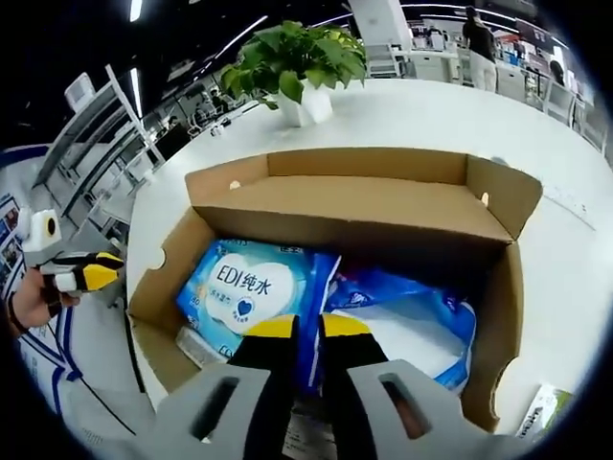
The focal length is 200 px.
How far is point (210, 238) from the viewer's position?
0.753 feet

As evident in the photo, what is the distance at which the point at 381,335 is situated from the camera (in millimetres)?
100

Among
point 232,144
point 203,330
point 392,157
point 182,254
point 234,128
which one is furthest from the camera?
point 234,128

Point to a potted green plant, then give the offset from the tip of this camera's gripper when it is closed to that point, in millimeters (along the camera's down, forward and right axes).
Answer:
[297,57], offset (-417, 195, -33)

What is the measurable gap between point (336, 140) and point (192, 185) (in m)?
0.289

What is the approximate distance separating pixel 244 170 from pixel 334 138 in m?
0.208

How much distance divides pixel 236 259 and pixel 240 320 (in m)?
0.069

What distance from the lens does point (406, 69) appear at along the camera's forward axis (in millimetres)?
2051

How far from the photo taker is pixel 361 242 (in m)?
0.125

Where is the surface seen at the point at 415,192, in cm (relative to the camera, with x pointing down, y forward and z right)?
(-3.1, 16.4, 9.8)

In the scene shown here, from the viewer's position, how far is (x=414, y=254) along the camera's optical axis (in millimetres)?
110

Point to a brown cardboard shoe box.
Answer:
[503,287]

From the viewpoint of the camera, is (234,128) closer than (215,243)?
No

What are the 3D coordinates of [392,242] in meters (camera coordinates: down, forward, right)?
(0.010, 0.113, 0.050)

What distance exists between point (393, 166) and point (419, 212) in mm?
127

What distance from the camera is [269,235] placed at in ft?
0.569

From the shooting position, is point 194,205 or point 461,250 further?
point 194,205

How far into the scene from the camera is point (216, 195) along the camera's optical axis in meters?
0.238

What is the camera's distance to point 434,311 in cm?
9.7
